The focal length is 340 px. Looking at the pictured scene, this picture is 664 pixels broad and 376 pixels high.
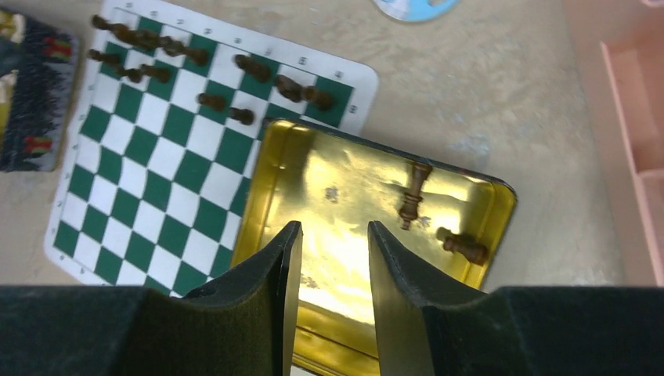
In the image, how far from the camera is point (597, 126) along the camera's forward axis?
228mm

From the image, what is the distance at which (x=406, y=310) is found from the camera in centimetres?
6.5

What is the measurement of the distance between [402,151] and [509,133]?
80mm

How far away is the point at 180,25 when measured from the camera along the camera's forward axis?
13.58 inches

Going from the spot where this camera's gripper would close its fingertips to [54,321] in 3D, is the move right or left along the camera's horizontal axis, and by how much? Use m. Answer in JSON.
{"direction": "left", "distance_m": 0.026}

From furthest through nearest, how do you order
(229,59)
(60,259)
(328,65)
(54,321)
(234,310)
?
(60,259) > (229,59) > (328,65) > (234,310) > (54,321)

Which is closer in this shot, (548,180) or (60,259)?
(548,180)

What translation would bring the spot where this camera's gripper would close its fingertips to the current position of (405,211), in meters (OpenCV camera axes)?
(0.052, -0.002, 0.110)

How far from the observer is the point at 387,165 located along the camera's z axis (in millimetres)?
277

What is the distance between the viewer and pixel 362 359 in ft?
0.907

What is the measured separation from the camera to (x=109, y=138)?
379mm

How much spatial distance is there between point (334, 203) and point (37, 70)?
1.166 feet

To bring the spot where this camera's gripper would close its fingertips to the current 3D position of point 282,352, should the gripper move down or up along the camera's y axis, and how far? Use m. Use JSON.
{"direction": "down", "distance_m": 0.028}

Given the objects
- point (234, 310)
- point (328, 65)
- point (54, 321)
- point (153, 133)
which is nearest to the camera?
point (54, 321)

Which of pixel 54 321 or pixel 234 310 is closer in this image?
pixel 54 321

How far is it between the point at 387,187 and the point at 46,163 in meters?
0.409

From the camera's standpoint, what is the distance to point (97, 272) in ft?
1.299

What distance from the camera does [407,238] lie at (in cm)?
27.8

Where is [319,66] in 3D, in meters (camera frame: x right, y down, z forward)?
(-0.016, -0.111, 0.299)

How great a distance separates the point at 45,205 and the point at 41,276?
9.2cm

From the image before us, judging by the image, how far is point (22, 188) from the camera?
43.3 centimetres

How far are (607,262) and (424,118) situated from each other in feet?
0.547

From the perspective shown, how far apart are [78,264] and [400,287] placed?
468 millimetres

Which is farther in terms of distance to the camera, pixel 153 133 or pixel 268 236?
pixel 153 133

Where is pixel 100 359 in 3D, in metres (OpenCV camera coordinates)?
(-0.021, 0.015, 0.030)

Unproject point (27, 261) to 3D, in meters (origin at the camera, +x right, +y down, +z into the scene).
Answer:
(-0.404, 0.088, 0.436)

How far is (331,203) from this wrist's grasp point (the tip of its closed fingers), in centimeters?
14.1
